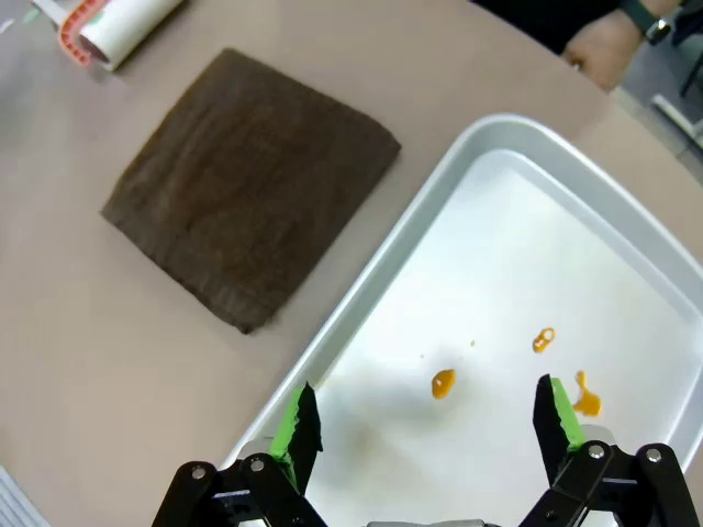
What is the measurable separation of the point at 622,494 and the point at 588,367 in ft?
0.627

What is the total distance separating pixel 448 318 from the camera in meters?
0.245

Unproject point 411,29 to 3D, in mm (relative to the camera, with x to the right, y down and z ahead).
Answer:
(54, -202, 283)

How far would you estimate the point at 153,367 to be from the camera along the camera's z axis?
243 millimetres

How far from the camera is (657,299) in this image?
24.2 centimetres

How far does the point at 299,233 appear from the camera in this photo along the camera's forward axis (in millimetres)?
248

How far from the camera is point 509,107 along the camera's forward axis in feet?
0.886

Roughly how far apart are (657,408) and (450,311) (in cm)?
19.2

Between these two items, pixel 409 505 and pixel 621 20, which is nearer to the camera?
pixel 409 505

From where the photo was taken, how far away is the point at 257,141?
257 mm

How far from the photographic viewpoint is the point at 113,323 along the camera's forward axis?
24.9 centimetres

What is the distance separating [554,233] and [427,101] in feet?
0.430

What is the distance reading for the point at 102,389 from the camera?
0.241 metres

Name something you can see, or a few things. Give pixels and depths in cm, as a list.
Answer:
- silver tray (527, 220): 25.4 cm

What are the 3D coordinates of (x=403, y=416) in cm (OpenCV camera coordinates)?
(3.6, 8.7, 23.6)

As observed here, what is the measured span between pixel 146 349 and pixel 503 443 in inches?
9.62

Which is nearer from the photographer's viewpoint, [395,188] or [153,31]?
[395,188]

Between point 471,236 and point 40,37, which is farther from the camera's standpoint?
point 40,37
